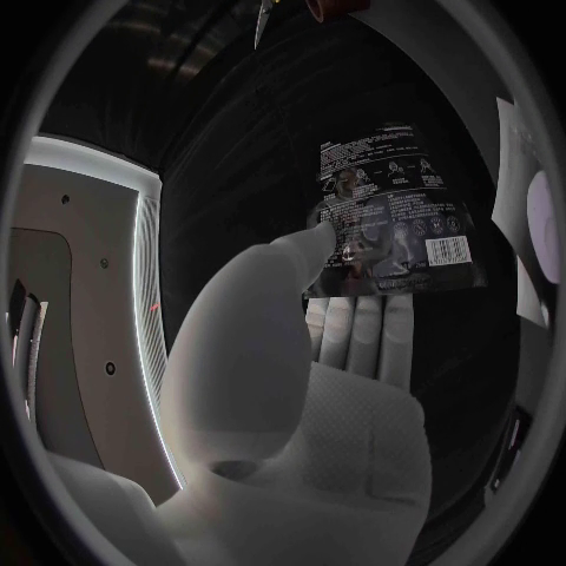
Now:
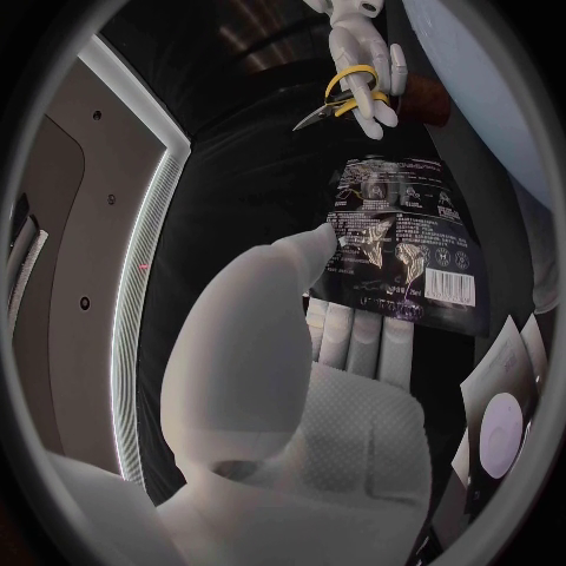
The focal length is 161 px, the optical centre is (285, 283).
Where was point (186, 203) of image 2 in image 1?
[173, 228]
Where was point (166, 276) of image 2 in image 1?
[176, 302]
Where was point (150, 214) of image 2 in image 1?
[144, 257]
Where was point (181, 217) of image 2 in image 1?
[172, 243]
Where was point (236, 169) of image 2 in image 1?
[206, 169]
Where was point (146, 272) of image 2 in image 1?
[158, 311]
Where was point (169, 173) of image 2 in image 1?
[149, 213]
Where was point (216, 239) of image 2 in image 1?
[209, 241]
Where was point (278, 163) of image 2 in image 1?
[242, 140]
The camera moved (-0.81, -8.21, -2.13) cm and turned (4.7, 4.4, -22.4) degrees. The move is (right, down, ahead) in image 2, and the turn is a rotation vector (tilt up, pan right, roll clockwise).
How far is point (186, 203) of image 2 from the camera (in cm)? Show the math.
Match in image 1: (173, 228)
Lens distortion: too large to triangulate
Depth: about 96.8 cm
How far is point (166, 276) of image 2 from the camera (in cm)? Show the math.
Match in image 1: (176, 302)
Lens distortion: too large to triangulate
Depth: about 86.7 cm
